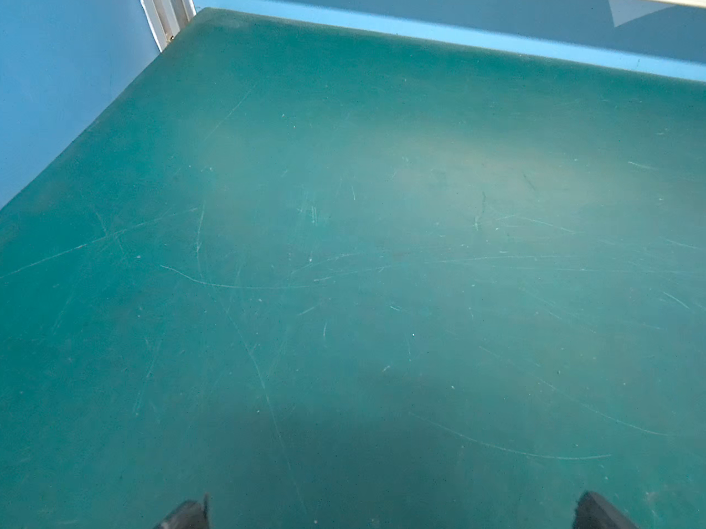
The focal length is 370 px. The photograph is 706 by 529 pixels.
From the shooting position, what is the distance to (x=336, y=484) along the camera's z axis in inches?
5.54

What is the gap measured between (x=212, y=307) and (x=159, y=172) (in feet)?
0.36

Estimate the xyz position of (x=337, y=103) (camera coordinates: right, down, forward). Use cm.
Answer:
(-1.0, -11.2, 30.0)

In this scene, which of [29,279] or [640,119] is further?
[640,119]

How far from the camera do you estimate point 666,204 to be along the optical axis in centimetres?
23.5

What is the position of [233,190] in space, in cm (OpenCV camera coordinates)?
(-7.2, -4.0, 24.2)

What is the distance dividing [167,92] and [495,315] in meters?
0.29

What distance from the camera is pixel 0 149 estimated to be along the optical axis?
0.870 feet

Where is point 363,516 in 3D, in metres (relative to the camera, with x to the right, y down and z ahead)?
(0.004, 0.090, 0.134)

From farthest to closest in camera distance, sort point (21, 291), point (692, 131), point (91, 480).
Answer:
1. point (692, 131)
2. point (21, 291)
3. point (91, 480)

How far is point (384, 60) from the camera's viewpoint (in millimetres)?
342

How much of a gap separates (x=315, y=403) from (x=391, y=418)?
0.03 metres

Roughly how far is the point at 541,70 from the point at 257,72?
246 millimetres

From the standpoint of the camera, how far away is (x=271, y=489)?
0.461 ft

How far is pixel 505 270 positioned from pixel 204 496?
0.17 metres

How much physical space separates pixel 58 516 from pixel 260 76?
293 mm

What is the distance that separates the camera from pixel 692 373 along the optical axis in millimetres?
164

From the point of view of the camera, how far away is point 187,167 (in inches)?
10.11

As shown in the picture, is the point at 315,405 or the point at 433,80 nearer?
the point at 315,405

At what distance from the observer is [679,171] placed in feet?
0.84

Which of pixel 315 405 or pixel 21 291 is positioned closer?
pixel 315 405

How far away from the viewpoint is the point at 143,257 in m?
0.21

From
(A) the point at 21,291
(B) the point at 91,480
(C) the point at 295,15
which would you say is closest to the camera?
(B) the point at 91,480
